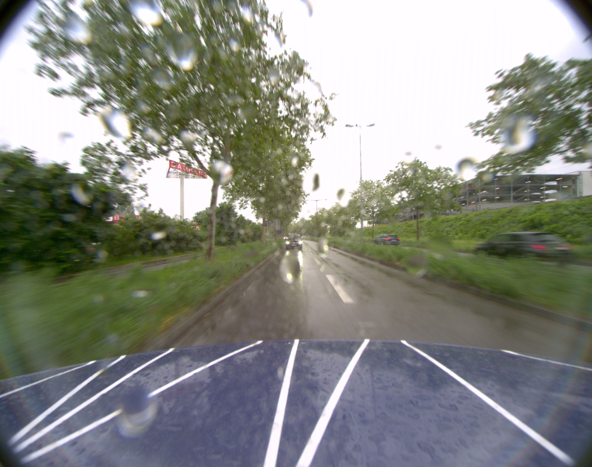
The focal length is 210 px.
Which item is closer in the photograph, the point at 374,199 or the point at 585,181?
the point at 374,199

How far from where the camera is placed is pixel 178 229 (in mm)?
18547

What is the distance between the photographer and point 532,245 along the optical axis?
8960mm

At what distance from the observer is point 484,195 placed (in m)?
75.2

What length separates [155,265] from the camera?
1209cm

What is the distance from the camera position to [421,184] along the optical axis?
2085cm

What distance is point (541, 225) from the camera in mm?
24397

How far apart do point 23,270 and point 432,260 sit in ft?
47.0

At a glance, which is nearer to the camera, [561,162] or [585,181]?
[561,162]

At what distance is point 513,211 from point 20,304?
46.8 m

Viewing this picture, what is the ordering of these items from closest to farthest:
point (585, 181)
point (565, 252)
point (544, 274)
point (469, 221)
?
point (544, 274), point (565, 252), point (469, 221), point (585, 181)

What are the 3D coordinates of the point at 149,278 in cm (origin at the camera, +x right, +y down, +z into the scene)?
(-528, 151, 744)

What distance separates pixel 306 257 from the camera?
14.9 meters

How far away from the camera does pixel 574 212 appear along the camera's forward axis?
2268 centimetres

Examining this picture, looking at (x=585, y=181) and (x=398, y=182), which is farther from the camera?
(x=585, y=181)

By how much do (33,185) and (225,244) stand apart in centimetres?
2119

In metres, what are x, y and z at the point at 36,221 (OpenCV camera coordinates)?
(-10.01, -0.55, 7.98)

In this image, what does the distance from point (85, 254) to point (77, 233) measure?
1968mm

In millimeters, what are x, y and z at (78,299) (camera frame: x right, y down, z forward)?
(-4185, 1221, 3987)

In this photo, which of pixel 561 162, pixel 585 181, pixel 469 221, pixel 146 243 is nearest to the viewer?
pixel 561 162

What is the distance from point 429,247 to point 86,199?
2418cm

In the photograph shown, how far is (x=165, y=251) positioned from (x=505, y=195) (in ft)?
347

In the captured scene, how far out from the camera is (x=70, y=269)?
29.5 ft
